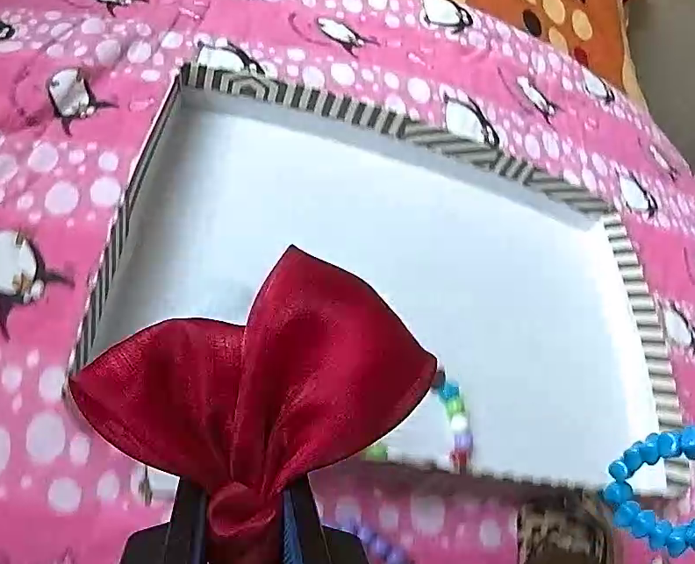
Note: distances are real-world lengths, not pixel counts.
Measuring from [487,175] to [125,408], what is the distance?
0.33 meters

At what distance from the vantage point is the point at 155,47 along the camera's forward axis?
352mm

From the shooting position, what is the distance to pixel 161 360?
0.10 meters

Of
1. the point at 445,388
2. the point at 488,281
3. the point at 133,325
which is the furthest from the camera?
the point at 488,281

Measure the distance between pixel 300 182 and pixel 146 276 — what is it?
0.12 meters

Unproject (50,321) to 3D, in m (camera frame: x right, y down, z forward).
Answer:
(-0.132, 0.015, 0.217)

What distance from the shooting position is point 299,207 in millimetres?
308

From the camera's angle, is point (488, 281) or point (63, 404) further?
point (488, 281)

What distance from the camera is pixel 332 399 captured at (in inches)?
4.45

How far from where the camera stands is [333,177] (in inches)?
13.10

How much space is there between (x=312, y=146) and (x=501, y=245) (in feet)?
0.46

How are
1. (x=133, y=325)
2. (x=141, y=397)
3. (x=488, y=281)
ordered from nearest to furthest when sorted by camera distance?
1. (x=141, y=397)
2. (x=133, y=325)
3. (x=488, y=281)

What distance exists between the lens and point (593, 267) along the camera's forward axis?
0.39m

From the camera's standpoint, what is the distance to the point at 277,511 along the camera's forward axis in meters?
0.10

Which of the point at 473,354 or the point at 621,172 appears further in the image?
the point at 621,172

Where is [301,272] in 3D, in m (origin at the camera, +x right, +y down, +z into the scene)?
(-0.010, -0.002, 0.118)

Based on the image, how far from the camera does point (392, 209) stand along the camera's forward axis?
13.13 inches

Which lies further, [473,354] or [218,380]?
[473,354]

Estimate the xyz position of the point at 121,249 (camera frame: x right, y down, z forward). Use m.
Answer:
(-0.101, -0.017, 0.231)

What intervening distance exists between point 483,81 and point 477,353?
0.27 metres

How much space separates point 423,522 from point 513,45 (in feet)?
1.48

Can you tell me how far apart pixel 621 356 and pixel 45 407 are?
0.35 m

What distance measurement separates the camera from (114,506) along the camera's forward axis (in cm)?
18.3
